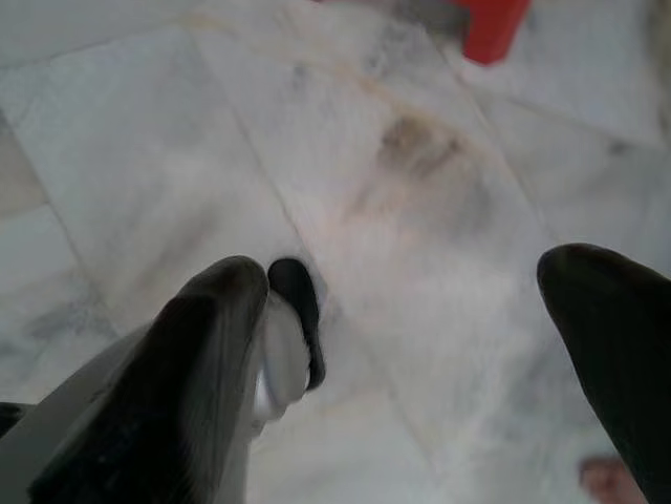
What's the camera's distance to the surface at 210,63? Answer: 64.2cm
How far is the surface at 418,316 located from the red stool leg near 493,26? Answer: 40.4cm
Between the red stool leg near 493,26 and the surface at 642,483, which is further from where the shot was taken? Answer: the red stool leg near 493,26
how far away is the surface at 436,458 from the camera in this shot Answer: 62.1cm
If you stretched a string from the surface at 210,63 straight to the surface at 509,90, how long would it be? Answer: 45.1cm
